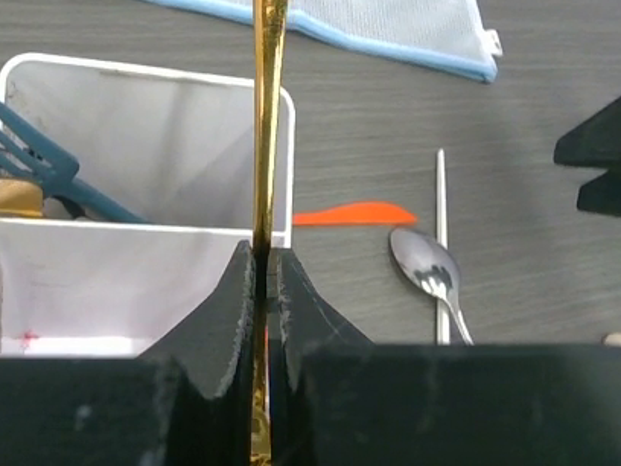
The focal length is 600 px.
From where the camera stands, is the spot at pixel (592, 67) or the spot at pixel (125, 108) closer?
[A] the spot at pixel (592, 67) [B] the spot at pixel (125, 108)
[B] the spot at pixel (125, 108)
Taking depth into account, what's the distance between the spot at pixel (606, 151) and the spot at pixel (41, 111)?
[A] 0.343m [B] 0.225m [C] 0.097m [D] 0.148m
[B] 0.225m
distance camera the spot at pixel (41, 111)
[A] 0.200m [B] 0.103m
[A] 0.200m
